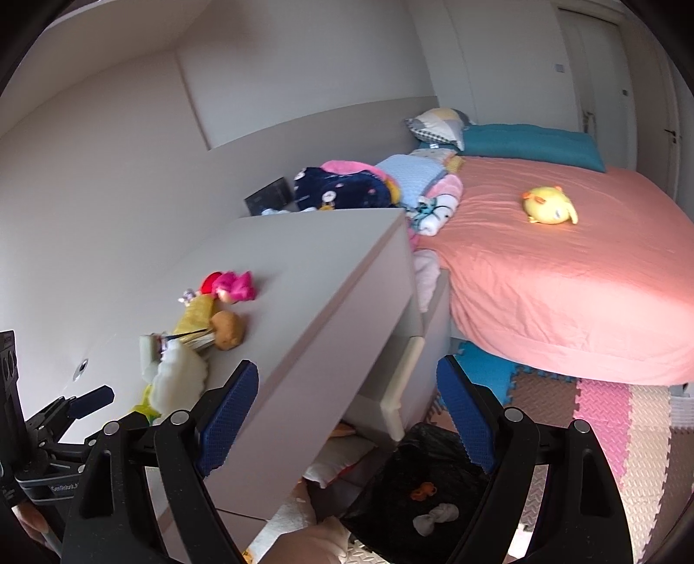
Give the depth of the pink bed at (x=564, y=277) relative to the camera. Answer in m. Roughly is fine. Return JSON.
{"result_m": 0.57}

Which one is more in the foreground, the surface at (x=460, y=241) or the grey dresser at (x=312, y=277)? Return JSON.
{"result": "grey dresser at (x=312, y=277)"}

Which one's nearer, the yellow plush at (x=549, y=205) or the black trash bin at (x=391, y=481)? Return JSON.
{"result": "black trash bin"}

Where along the depth axis is the orange scrap at (x=424, y=489), counting from the camera in m? Roughly is fine. Return JSON.
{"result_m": 0.62}

Is the surface at (x=292, y=329) set back farther from the camera than the surface at (x=540, y=274)? Return JSON.
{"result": false}

Is the surface at (x=479, y=239) or the surface at (x=355, y=381) the nearer one? Return JSON.
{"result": "surface at (x=355, y=381)"}

Tell me the distance from the viewpoint to the surface at (x=273, y=359). Answer in m. Roughly is fine. Return JSON.
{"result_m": 0.25}

